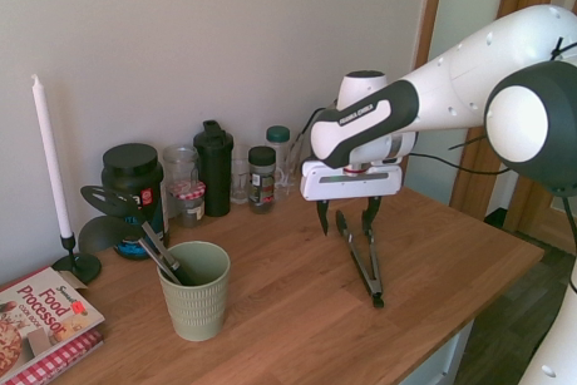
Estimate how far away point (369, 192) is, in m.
0.991
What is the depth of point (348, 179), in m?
0.976
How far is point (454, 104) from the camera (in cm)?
59.5
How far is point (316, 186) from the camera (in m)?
0.975
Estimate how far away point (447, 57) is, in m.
0.603
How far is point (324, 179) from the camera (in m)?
0.972
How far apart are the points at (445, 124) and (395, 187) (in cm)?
37.5
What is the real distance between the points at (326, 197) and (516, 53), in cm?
52.2
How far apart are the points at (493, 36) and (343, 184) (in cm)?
48.0
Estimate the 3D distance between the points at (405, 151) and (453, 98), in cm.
23.7
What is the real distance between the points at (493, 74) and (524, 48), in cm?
4.0
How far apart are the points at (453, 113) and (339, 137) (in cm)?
18.9
